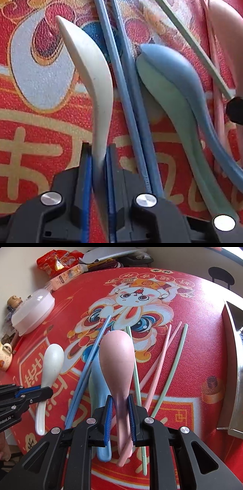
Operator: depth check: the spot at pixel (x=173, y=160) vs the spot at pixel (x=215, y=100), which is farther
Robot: the spot at pixel (x=215, y=100)
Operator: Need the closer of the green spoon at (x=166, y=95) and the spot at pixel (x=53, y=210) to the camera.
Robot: the spot at pixel (x=53, y=210)
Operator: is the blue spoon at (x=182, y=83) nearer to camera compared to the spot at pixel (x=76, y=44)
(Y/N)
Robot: N
